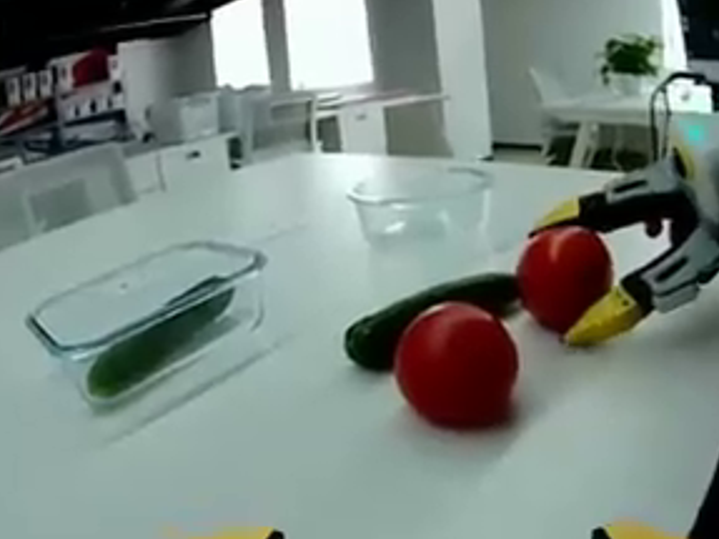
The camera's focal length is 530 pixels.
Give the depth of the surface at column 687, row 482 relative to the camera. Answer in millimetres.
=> ~207 millimeters
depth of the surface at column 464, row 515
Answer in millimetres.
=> ~224 millimeters
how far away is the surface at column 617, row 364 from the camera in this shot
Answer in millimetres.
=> ~313 millimeters
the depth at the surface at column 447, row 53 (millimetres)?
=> ~4137 millimeters
